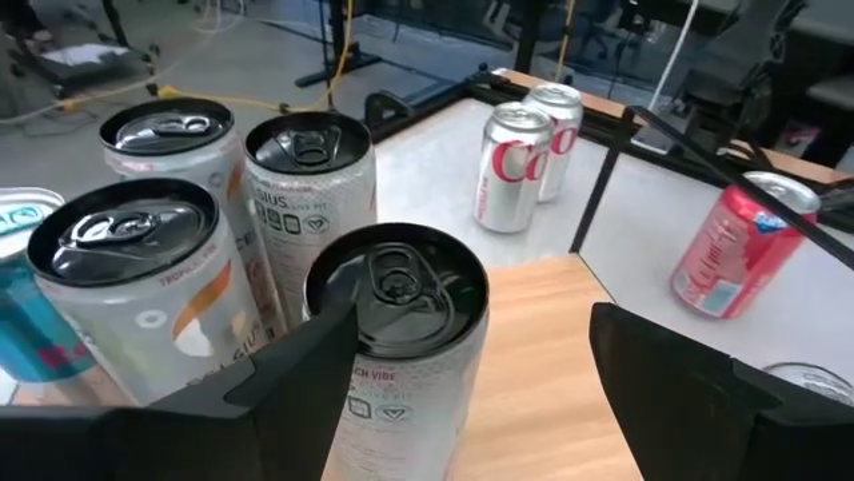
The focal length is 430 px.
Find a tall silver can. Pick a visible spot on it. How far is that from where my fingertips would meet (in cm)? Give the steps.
Where the fingertips would meet: at (471, 320), depth ≈ 11.0 cm
Tall silver can: at (310, 147), depth ≈ 18.4 cm
Forward = object depth - fingertip depth = 18.4 - 11.0 = 7.4 cm
Right of the fingertips ≈ -6.2 cm
Down from the fingertips ≈ -6.1 cm
Distance = √(forward² + right² + down²) = √(7.4² + (-6.2)² + (-6.1)²) = 11.4 cm
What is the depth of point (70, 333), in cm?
18.4
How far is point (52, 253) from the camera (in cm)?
13.2
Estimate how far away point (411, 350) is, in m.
0.110
